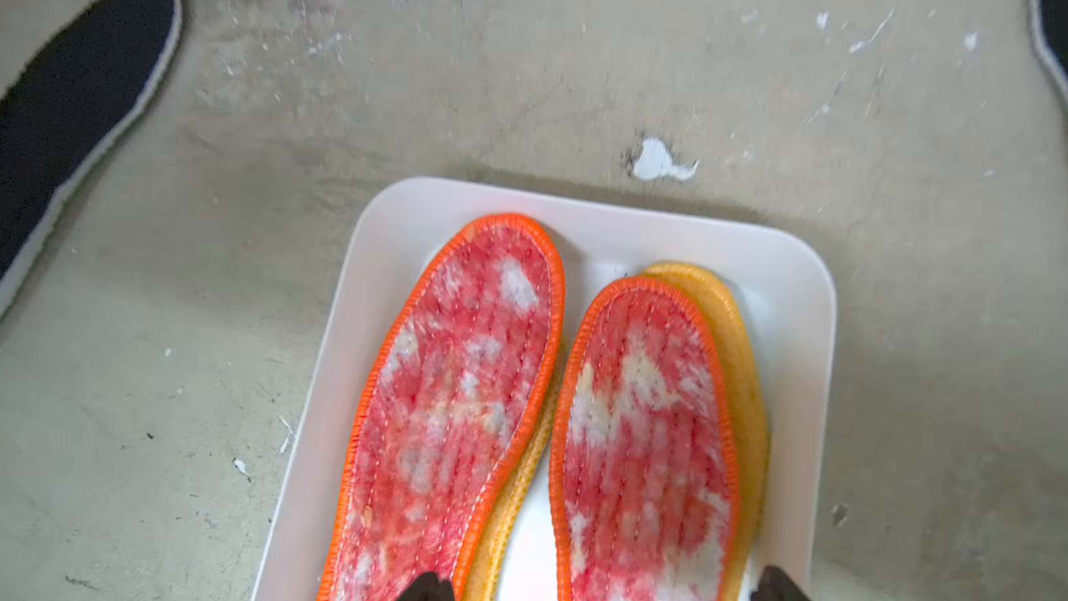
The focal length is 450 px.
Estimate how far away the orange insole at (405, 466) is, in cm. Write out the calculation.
Actual span ≈ 6.2 cm
Opposite edges: (349, 444), (494, 503)
Apparent span = √((494 − 349)² + (503 − 444)²) = 157 px
Depth = focal length × actual span ÷ apparent span = 450 × 6.2 ÷ 157 = 17.8 cm
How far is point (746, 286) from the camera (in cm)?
19.9
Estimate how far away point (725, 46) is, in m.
0.228
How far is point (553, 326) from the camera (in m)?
0.180
